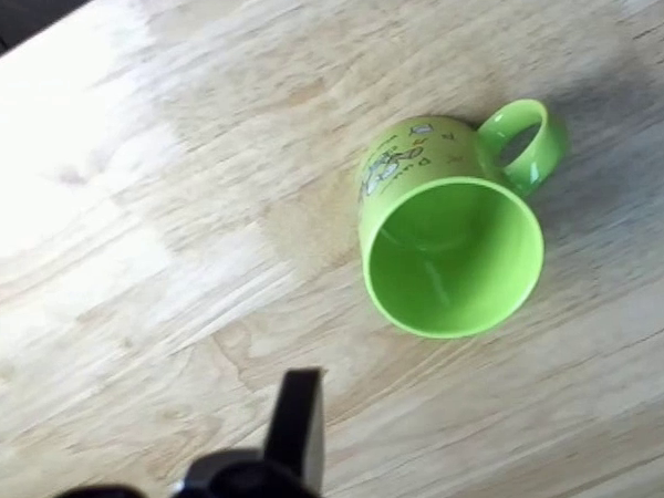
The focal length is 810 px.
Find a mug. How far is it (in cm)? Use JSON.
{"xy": [444, 221], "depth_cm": 46.5}
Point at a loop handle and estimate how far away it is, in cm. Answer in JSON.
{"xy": [552, 137], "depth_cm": 37.6}
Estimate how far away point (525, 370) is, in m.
0.536
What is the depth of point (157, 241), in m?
0.465
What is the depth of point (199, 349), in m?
0.503
